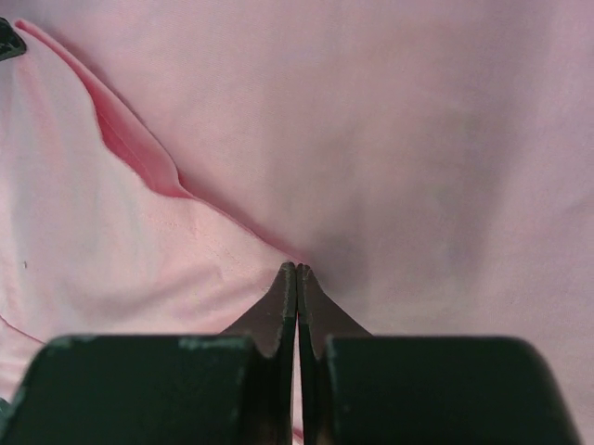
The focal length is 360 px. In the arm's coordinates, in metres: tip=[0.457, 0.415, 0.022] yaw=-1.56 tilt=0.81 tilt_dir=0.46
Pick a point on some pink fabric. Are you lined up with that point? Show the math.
Pink fabric: at (399, 146)
Going straight down, the gripper lands at: (299, 271)
Gap right in the image ≈ 0.040 m
Gap up in the image ≈ 0.051 m
Image right, in the arm's axes = (cos(yaw), sin(yaw)) = (cos(-1.56), sin(-1.56)) = (0.011, -1.000)
Image up, in the arm's axes = (-sin(yaw), cos(yaw)) = (1.000, 0.011)
Move = gap right × image right + gap up × image up = 0.040 × (0.011, -1.000) + 0.051 × (1.000, 0.011) = (0.051, -0.039) m
New position = tip + move = (0.457, 0.415) + (0.051, -0.039) = (0.508, 0.376) m
Length of the move = √(0.051² + (-0.039)²) = 0.064 m
Lined up (within 0.02 m)? 0.064 ≥ 0.02, so no
